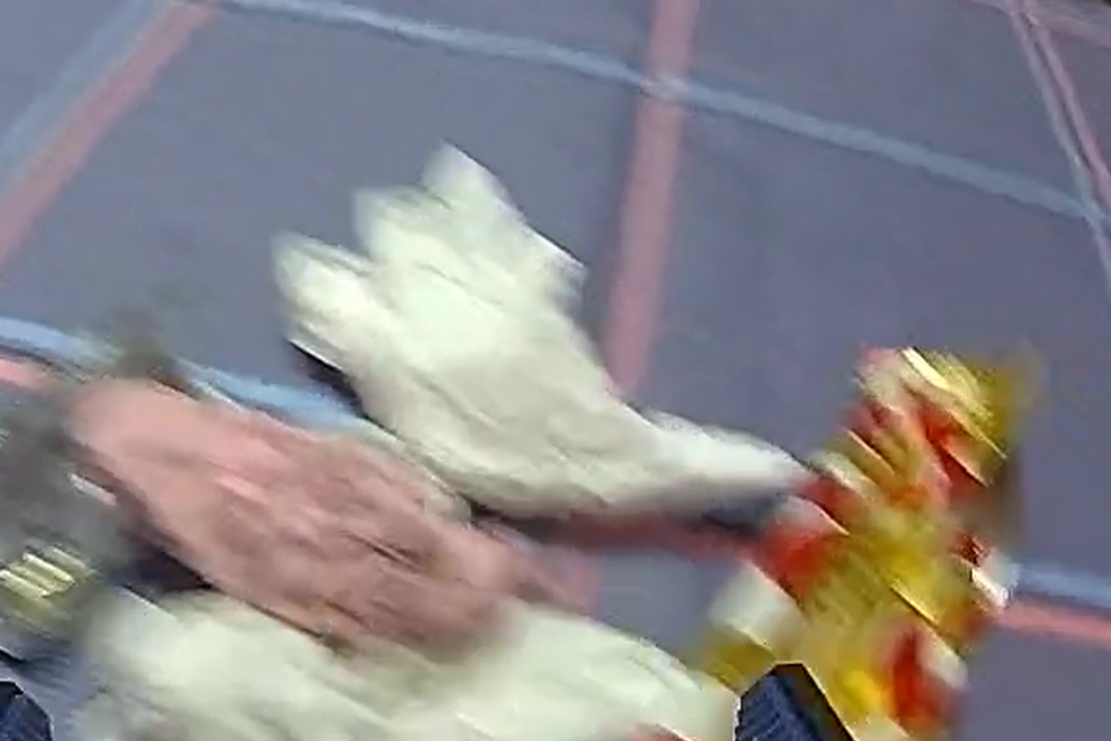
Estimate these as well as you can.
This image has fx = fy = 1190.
Question: Considering only the image's vertical axis, to reach the white tissue at <394, 726>, which way does the wrinkly pink wad at <298, 504> need to move?
Answer: down

Question: Does the wrinkly pink wad at <298, 504> measure wider than 2 inches?
Answer: no

